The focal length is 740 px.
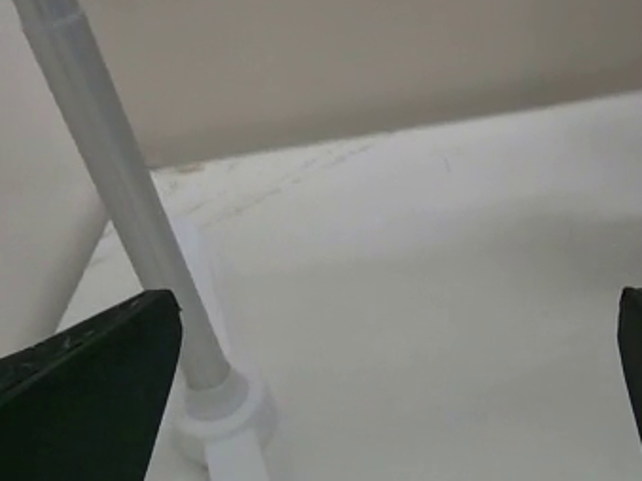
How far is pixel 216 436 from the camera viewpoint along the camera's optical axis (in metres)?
0.41

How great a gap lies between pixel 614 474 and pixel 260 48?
18.42 inches

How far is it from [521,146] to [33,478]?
545 mm

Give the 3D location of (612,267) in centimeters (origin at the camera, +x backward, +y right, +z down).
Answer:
(-46.8, 19.1, 1.8)

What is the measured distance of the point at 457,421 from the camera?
0.41 metres

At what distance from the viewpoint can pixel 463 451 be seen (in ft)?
1.29

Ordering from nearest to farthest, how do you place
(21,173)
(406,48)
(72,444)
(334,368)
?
(72,444), (334,368), (21,173), (406,48)

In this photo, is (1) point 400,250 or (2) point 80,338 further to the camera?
(1) point 400,250

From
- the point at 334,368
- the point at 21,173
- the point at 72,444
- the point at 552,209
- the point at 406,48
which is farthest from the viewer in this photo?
the point at 406,48

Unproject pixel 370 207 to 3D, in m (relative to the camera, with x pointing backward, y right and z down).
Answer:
(-0.583, 0.039, -0.026)

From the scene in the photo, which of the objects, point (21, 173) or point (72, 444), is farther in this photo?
point (21, 173)

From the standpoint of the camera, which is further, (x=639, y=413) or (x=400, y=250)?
(x=400, y=250)

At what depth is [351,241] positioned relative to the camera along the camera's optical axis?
557 mm

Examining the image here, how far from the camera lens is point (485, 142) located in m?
0.61

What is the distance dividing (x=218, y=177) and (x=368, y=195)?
151mm

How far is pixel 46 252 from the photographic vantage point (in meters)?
0.60

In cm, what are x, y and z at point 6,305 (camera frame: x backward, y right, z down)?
(-54.4, -21.5, 4.5)

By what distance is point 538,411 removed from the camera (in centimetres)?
40.1

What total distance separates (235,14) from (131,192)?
35.9 cm

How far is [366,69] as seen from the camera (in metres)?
0.67

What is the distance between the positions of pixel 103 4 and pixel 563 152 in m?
0.41

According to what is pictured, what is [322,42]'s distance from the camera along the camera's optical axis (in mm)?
661

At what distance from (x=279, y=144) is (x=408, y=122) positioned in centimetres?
12.6
